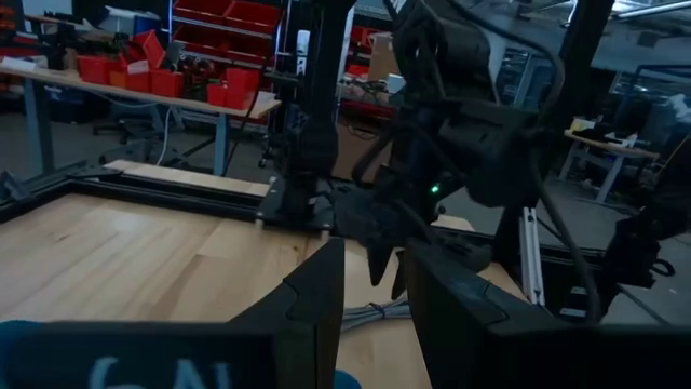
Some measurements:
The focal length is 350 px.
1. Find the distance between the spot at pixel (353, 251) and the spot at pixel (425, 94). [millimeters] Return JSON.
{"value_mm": 309}
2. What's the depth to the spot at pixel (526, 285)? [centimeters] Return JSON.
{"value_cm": 52.6}
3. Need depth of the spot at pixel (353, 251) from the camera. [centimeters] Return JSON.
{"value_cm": 55.1}
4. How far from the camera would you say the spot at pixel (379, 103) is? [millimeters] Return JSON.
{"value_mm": 2021}
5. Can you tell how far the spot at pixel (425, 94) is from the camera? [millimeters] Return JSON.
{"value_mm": 303}
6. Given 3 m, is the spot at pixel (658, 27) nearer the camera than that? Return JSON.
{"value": false}
